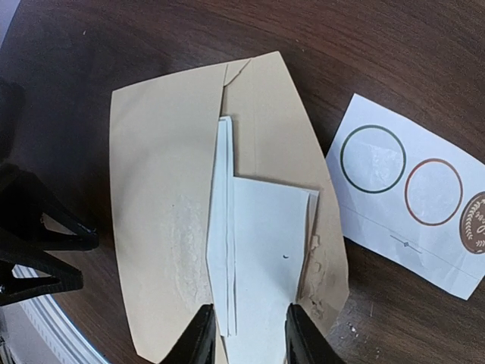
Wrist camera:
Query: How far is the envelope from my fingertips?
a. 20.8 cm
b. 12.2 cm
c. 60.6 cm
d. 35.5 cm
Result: b
